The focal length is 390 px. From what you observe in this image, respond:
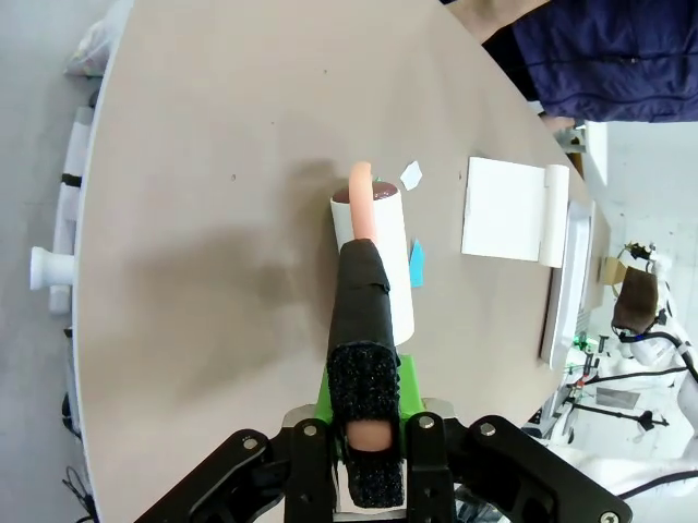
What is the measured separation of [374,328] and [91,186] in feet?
0.44

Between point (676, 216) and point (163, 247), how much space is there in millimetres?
4100

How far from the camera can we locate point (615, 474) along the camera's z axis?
0.80 meters

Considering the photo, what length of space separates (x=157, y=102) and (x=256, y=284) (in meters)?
0.11

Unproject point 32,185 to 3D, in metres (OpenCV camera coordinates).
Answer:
(-0.651, -0.193, 0.582)

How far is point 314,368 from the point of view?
26.2 cm

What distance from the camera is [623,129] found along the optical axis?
3.15 meters

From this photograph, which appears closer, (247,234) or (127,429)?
(127,429)

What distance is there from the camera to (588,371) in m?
2.04

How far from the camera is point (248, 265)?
0.691ft

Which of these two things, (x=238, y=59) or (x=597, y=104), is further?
(x=597, y=104)

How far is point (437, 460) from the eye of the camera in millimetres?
87

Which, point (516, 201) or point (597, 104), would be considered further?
point (597, 104)

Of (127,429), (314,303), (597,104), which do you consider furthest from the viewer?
(597,104)

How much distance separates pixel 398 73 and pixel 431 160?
8.4 centimetres

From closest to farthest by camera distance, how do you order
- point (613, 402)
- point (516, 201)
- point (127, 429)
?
point (127, 429) → point (516, 201) → point (613, 402)

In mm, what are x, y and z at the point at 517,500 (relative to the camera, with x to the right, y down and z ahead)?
(41, 56, 84)

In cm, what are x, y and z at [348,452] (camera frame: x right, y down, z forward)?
(-0.2, 5.0, 10.8)

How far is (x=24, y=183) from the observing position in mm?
567

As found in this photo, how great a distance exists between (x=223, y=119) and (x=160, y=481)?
19.8 cm

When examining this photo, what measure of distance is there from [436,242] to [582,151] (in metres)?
1.16

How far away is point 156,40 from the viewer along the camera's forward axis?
0.478ft

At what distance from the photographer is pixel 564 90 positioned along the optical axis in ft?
1.86
